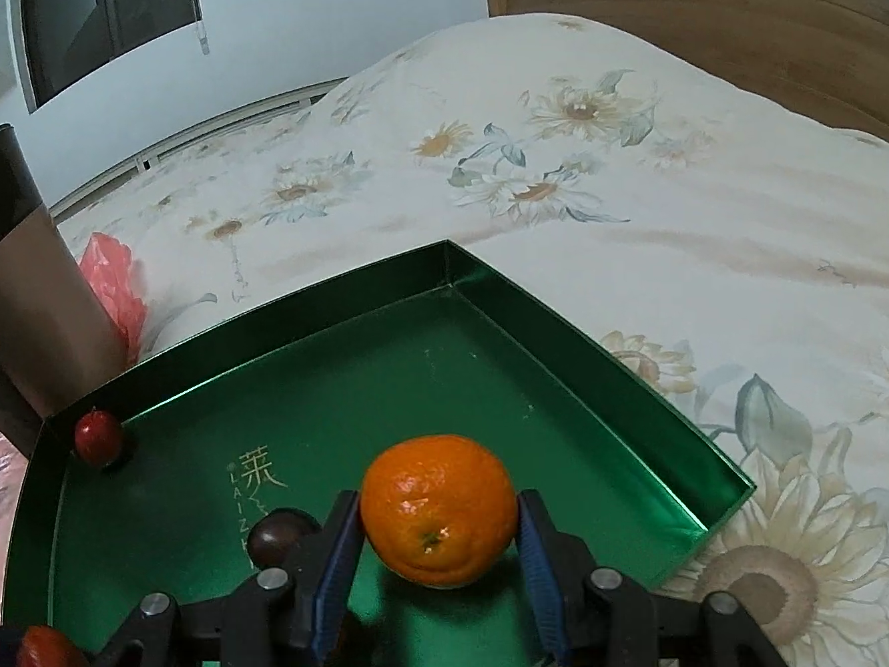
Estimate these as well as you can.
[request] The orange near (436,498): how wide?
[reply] About 40 millimetres, judging by the image.
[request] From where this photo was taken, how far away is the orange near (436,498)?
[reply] Depth: 97 millimetres.
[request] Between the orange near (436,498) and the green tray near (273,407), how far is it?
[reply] Just about 133 millimetres.
